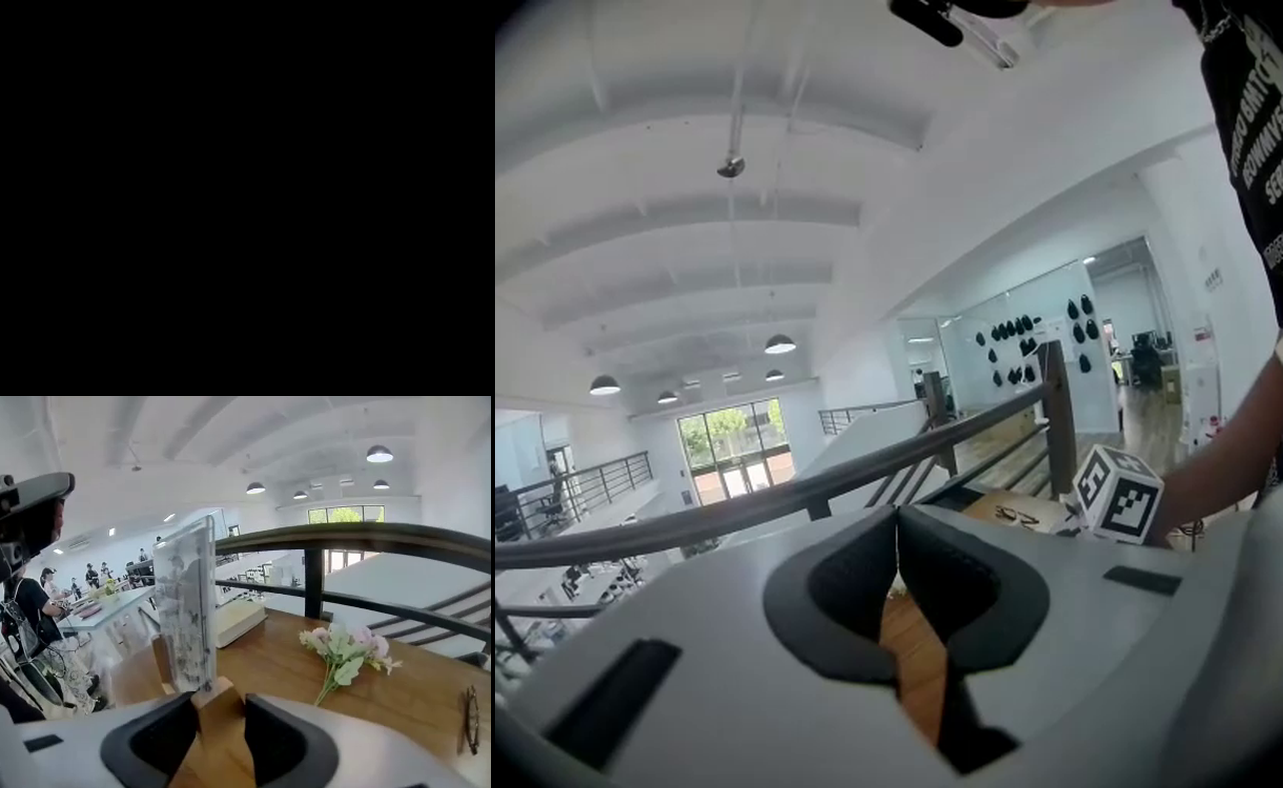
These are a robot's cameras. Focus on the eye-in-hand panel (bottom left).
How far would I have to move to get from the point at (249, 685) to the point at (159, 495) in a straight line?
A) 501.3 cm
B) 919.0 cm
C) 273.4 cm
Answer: A
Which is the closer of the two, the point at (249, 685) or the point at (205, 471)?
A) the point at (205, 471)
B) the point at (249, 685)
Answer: B
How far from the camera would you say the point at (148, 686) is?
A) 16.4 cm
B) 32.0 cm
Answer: B
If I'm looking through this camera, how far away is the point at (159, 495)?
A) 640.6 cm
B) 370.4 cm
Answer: B
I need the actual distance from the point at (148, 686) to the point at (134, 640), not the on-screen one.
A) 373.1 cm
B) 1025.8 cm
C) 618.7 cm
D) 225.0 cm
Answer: D
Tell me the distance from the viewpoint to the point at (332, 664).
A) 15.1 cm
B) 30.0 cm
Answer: B
